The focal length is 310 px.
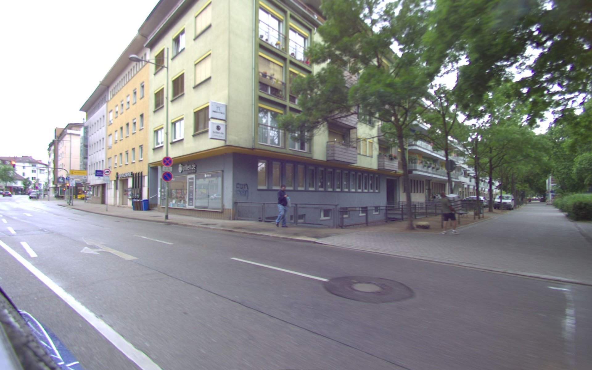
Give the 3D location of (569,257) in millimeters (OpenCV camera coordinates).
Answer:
(7172, 1848, 7948)

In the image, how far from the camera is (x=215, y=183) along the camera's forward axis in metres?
18.3

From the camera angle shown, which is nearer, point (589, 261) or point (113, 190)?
point (589, 261)

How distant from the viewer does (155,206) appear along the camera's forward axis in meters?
27.5

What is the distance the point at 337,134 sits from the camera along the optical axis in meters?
24.5

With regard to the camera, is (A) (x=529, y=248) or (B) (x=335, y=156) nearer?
(A) (x=529, y=248)

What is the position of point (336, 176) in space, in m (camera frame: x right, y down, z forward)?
(3.71, -0.59, 25.45)

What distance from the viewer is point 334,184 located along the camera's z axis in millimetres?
25140

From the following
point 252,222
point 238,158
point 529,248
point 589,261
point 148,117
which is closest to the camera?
point 589,261

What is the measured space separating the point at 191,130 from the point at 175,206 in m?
6.71

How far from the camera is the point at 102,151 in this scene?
4142cm

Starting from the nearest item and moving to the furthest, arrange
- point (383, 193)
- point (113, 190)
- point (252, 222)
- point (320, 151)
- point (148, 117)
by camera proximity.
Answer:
point (252, 222), point (320, 151), point (148, 117), point (383, 193), point (113, 190)

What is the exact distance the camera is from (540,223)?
1862 centimetres

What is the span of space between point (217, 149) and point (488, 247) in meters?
12.6

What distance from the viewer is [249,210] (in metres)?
17.8

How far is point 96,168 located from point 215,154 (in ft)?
117

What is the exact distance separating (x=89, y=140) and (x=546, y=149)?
5884 cm

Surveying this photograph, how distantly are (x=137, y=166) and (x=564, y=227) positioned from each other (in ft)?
107

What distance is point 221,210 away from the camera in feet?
57.1

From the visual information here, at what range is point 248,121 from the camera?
16.5m

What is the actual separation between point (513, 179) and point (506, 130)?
34.0 meters

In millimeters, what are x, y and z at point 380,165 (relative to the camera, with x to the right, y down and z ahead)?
(8452, -1694, 29384)

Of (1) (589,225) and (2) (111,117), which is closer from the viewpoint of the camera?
(1) (589,225)
